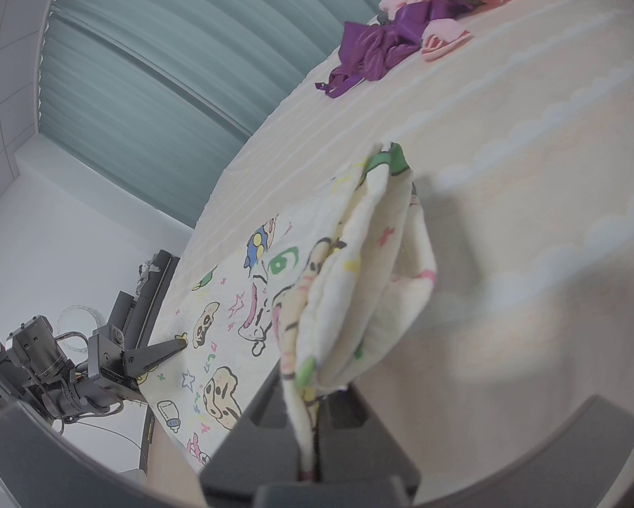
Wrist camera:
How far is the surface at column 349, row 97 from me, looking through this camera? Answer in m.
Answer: Close to 0.284 m.
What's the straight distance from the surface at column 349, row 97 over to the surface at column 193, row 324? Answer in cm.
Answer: They're about 38.4 cm apart.
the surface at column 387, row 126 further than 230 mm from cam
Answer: No.
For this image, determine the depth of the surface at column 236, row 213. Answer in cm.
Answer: That's 44.7 cm.
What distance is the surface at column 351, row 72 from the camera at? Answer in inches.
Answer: Around 11.2 in.
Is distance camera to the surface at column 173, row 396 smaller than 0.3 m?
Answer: Yes.
